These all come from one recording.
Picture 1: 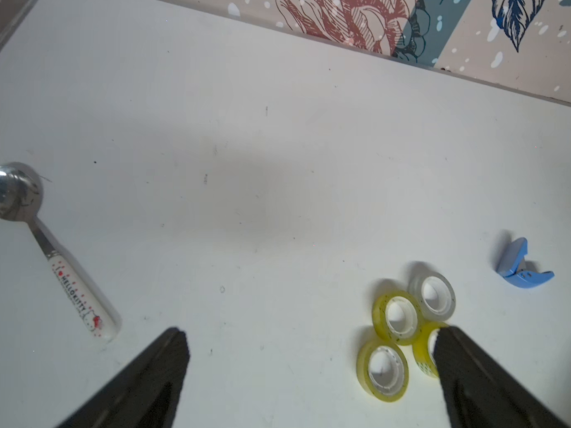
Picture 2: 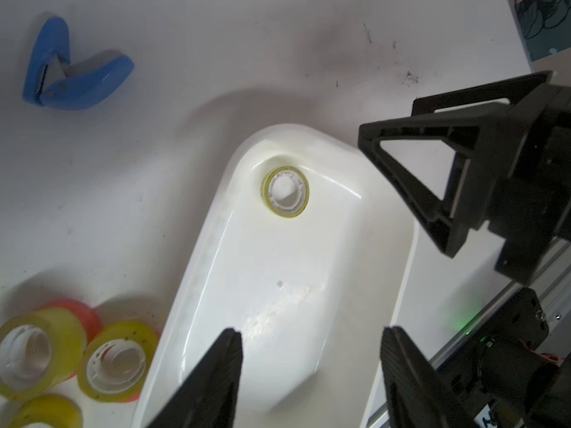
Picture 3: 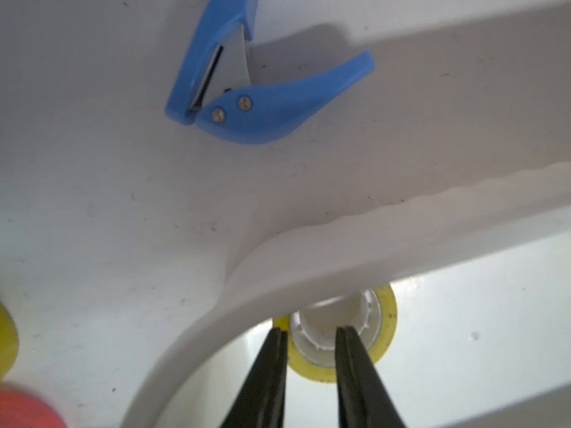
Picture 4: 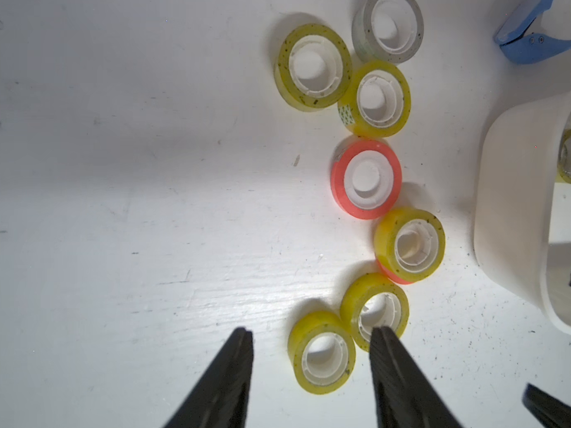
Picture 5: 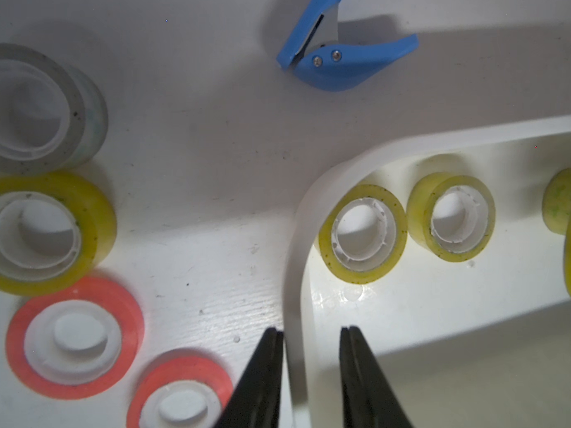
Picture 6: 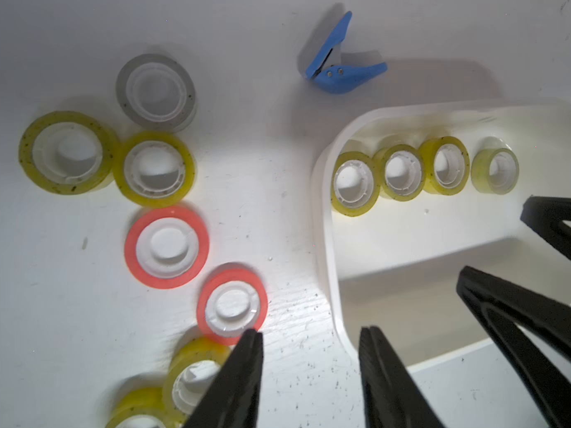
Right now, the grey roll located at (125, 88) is 18.2 centimeters from the gripper tips.
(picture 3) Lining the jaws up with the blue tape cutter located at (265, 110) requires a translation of 1.6 centimeters to the left and 6.7 centimeters up.
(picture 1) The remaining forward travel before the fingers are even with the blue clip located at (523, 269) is 19.5 centimeters.
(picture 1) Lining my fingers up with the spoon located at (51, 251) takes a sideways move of 22.9 centimeters to the left.
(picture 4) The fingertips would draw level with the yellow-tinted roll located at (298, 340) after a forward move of 6.0 centimeters.
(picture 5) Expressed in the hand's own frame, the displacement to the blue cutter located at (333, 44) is 0.8 centimeters to the right, 8.3 centimeters up and 7.4 centimeters forward.
